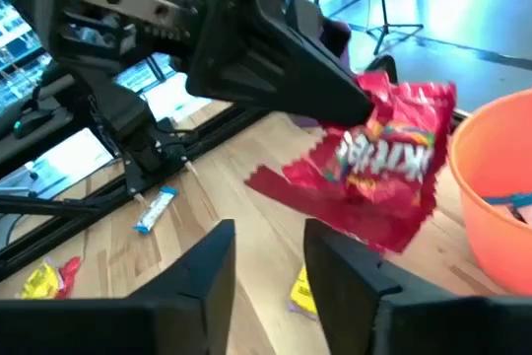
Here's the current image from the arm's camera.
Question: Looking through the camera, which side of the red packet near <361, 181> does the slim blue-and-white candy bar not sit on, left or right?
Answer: right

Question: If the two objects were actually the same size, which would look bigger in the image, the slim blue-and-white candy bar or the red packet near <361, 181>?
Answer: the red packet

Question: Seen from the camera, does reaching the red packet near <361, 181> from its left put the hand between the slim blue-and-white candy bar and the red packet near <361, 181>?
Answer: yes

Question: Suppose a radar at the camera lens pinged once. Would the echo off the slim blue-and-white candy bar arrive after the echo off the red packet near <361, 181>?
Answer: yes

